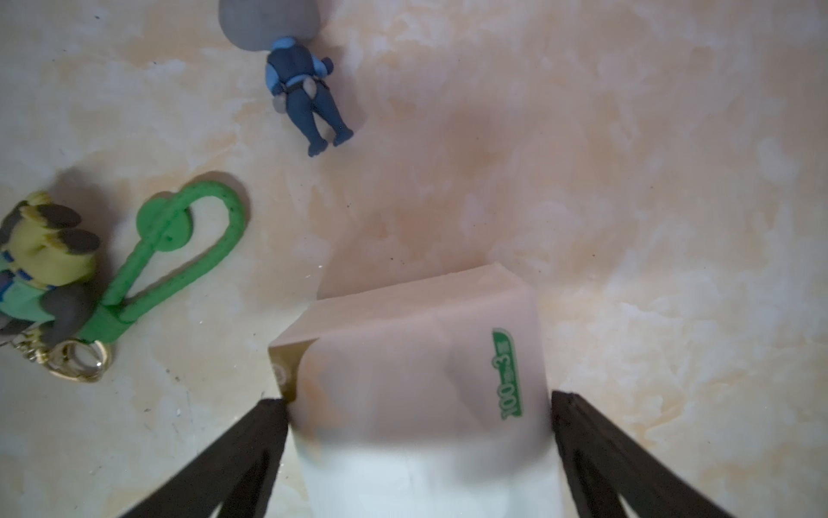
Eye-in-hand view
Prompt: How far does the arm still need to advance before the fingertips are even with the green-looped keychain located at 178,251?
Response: 58 mm.

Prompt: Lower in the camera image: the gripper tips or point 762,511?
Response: Point 762,511.

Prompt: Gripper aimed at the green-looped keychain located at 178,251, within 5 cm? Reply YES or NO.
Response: NO.

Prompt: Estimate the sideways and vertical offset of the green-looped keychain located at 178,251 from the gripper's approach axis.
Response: Left by 112 mm / up by 29 mm.

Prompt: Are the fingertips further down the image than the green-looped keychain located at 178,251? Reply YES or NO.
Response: YES.

